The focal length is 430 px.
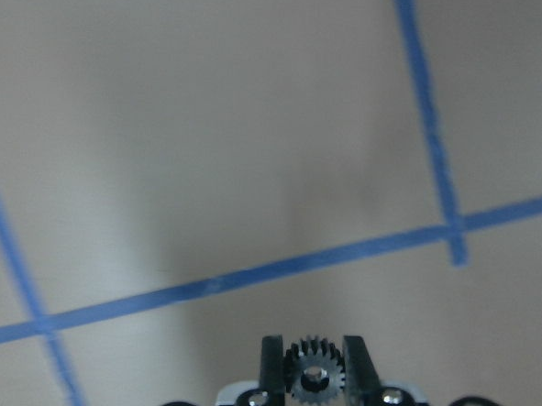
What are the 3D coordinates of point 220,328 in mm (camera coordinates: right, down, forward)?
(-33, 82, 278)

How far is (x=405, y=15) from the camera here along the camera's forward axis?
0.240 meters

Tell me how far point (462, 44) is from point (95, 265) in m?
0.258

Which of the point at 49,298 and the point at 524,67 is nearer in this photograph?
the point at 524,67

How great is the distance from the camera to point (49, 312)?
0.917 feet

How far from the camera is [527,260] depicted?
0.861 ft

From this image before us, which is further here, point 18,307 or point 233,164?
point 18,307

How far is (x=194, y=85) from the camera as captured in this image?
0.251m

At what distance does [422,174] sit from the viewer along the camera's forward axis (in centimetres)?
25.5

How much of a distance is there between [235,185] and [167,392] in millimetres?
150

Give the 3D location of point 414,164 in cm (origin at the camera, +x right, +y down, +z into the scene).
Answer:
(8.6, -2.3, 25.4)

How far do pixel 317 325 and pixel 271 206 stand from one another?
0.084 metres

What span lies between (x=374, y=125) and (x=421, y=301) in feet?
0.382

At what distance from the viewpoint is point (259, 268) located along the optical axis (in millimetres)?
270

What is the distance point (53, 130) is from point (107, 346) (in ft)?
0.469

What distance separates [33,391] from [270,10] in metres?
0.292

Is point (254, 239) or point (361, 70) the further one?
point (254, 239)

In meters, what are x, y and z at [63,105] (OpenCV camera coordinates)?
(-0.123, -0.058, 0.255)

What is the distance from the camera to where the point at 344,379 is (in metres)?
0.137

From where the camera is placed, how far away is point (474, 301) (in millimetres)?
268

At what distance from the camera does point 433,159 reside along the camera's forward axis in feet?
0.832
